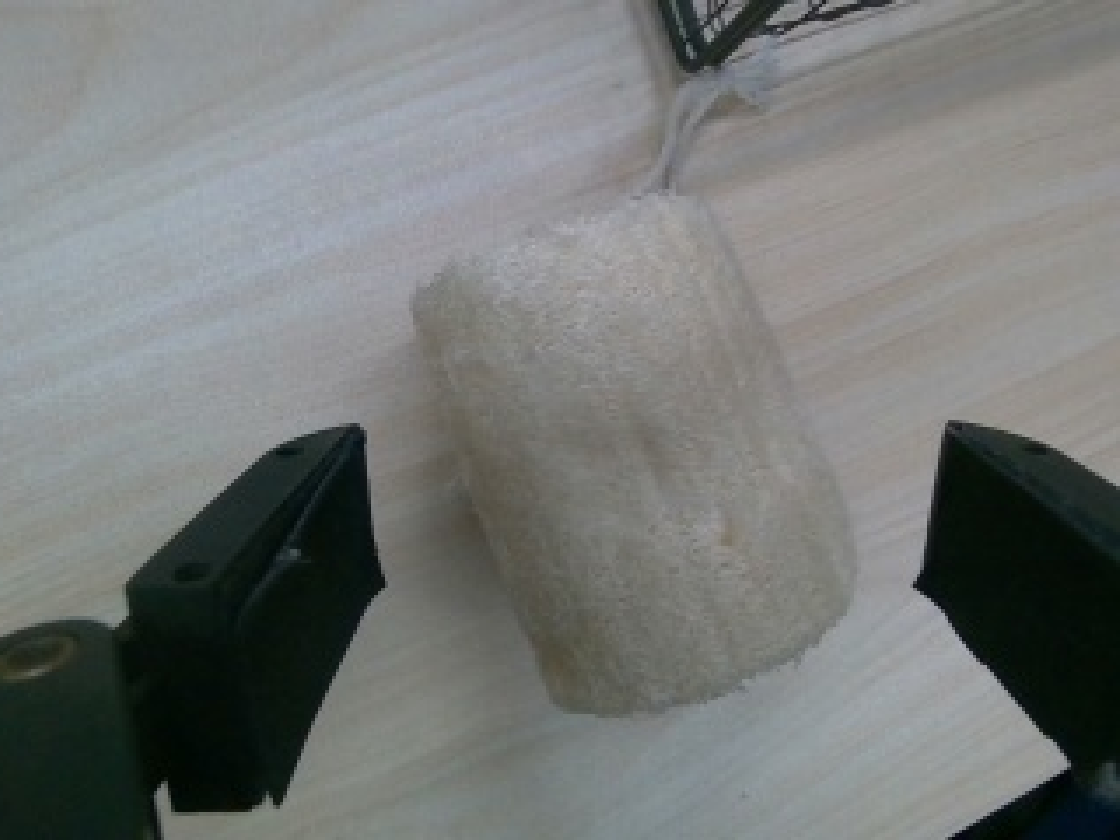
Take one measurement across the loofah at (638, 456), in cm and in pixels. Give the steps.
Physical span: about 7.7 cm
Edge pixels: (590, 216), (688, 703)
Apparent span = sqrt((688 - 590)^2 + (703 - 216)^2) = 497 px
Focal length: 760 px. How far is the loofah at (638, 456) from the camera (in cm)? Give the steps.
Distance from the camera = focal length * physical span / apparent span = 760 * 7.7 / 497 = 11.8 cm
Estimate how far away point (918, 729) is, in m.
0.201
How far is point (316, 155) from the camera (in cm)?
15.7
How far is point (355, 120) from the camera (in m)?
0.158
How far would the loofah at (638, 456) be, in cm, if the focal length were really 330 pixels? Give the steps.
Distance from the camera = focal length * physical span / apparent span = 330 * 7.7 / 497 = 5.1 cm
